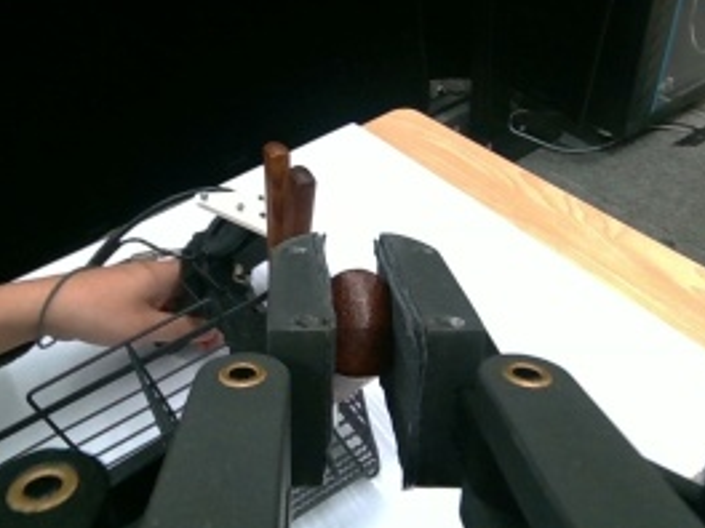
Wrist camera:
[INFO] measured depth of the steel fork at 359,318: 3.8in
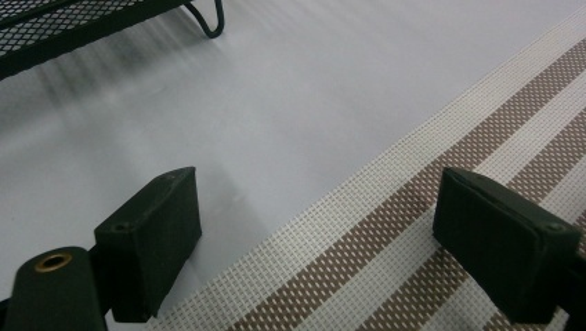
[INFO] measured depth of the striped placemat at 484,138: 4.7in
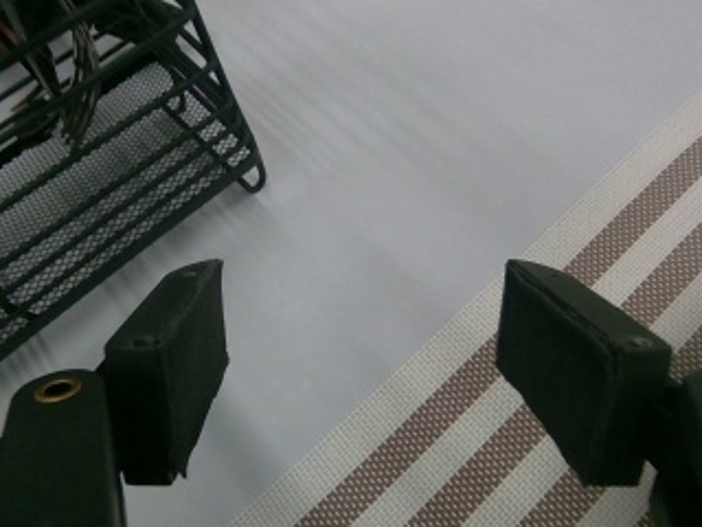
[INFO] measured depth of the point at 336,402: 6.6in
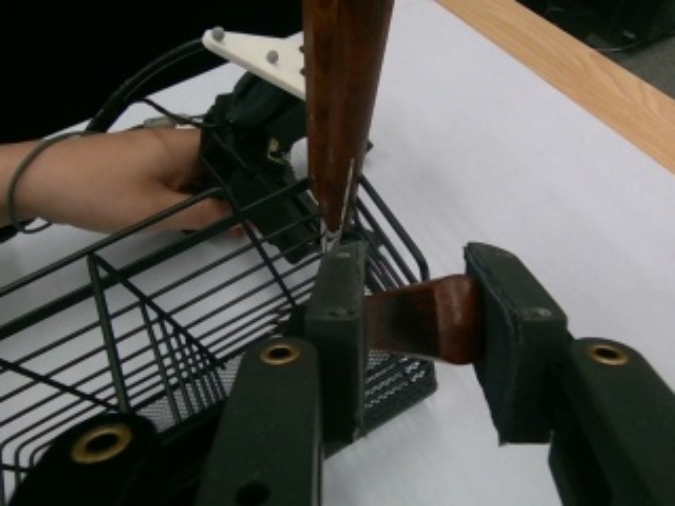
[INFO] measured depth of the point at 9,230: 11.3in
